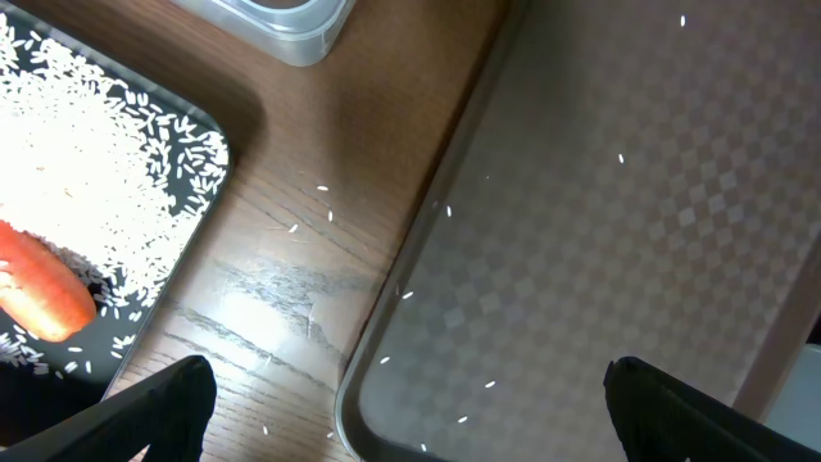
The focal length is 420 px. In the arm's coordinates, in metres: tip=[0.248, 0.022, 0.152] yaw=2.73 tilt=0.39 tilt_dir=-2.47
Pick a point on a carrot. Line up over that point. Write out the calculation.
Carrot: pixel (45, 289)
Spot straight below the gripper: (361, 258)
Offset right in the image ≈ -0.159 m
Offset up in the image ≈ -0.009 m
Image right, in the arm's axes = (cos(yaw), sin(yaw)) = (cos(2.73), sin(2.73)) = (-0.916, 0.400)
Image up, in the arm's axes = (-sin(yaw), cos(yaw)) = (-0.400, -0.916)
Move = offset right × image right + offset up × image up = -0.159 × (-0.916, 0.400) + (-0.009) × (-0.400, -0.916) = (0.149, -0.055) m
New position = tip + move = (0.248, 0.022) + (0.149, -0.055) = (0.397, -0.033) m
Length of the move = √(0.149² + (-0.055)²) = 0.159 m
Lined up before the move (within 0.02 m)? 0.159 ≥ 0.02, so no
